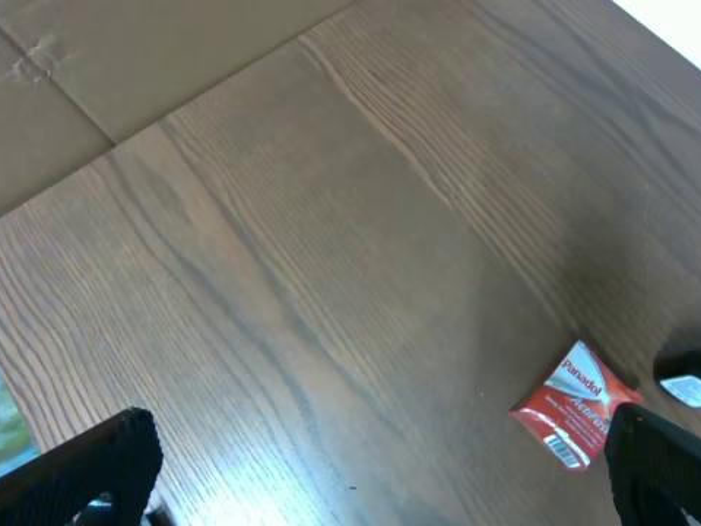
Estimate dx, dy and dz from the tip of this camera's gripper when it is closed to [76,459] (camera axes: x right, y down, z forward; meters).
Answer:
(-0.046, -0.004, -0.021)

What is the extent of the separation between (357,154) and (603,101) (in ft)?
0.956

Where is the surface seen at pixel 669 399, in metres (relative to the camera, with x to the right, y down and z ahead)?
(0.292, 0.125, 0.418)

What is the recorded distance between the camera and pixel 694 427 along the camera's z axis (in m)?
0.409

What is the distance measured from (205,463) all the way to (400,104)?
0.423 m

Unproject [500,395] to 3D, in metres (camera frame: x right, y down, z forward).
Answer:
(0.138, 0.121, 0.429)

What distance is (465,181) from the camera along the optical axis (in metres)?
0.504

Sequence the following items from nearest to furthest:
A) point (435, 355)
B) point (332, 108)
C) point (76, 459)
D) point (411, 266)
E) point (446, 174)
point (76, 459) → point (435, 355) → point (411, 266) → point (446, 174) → point (332, 108)

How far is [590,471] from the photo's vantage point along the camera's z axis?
0.402 meters

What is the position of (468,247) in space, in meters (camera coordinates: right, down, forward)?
(0.120, -0.016, 0.479)

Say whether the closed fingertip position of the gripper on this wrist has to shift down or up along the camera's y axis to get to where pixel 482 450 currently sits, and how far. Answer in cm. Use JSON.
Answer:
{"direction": "down", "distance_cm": 13.3}

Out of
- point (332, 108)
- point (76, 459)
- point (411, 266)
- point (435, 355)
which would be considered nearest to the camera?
point (76, 459)

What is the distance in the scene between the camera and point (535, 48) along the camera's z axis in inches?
22.04

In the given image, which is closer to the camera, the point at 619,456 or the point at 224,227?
the point at 619,456

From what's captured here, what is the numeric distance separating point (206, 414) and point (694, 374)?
1.373 feet

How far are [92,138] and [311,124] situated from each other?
250 mm

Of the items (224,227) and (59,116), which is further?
(59,116)

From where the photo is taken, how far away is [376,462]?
417 mm

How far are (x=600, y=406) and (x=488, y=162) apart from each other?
0.879ft

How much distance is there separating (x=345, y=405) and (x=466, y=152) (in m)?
0.296

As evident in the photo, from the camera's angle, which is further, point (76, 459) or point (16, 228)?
point (16, 228)

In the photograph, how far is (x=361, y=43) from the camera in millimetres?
575

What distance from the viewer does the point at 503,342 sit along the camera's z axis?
445mm

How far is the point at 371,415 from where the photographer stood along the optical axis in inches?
16.94

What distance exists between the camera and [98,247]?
0.503m

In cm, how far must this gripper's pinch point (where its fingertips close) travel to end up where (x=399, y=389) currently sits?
35.3

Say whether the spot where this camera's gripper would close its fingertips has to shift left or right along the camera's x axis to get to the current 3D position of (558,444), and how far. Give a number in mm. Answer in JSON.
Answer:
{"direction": "right", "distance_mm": 173}
